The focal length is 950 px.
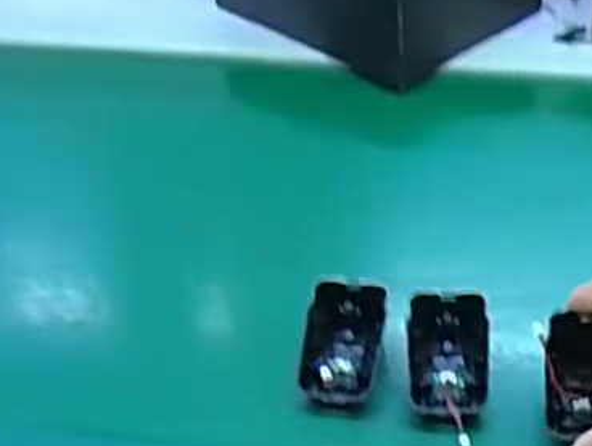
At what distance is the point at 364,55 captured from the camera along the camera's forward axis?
74.7 cm

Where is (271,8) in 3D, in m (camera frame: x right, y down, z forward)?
(-0.018, -0.173, 0.814)

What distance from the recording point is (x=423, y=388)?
0.497m

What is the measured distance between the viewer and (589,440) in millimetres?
433

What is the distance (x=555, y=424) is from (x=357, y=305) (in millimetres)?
129

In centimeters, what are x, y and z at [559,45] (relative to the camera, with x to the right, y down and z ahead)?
(21.9, -14.6, 78.5)

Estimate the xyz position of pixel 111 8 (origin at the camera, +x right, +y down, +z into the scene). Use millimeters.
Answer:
(-173, -203, 976)

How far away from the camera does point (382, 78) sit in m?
0.745

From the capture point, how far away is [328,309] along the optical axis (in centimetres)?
52.8

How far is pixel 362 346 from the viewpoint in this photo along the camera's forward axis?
52.6 cm

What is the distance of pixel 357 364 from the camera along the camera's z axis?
1.725 feet

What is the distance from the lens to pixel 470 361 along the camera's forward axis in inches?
20.16

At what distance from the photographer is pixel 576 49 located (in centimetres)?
78.7
